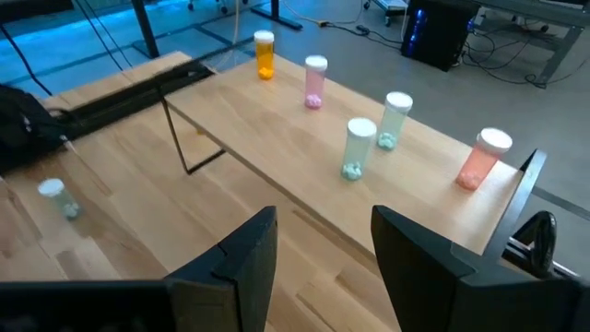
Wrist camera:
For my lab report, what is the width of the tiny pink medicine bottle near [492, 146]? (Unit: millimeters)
23 mm.

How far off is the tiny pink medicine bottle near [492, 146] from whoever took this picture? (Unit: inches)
10.4 in.

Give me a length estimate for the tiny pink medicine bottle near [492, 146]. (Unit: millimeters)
66 mm.

